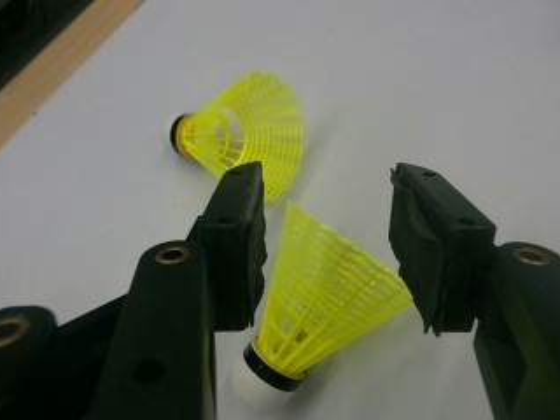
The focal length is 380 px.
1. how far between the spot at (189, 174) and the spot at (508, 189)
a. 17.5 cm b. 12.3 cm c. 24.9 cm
a
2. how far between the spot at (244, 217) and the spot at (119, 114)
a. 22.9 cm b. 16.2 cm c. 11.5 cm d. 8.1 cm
a
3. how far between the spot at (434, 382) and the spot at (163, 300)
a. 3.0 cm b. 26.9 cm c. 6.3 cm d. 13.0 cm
d
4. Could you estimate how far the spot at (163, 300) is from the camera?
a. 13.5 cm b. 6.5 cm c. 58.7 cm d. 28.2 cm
b
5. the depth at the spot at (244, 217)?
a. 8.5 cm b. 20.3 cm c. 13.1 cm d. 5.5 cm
a
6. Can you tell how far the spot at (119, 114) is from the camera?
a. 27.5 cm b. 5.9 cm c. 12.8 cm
a
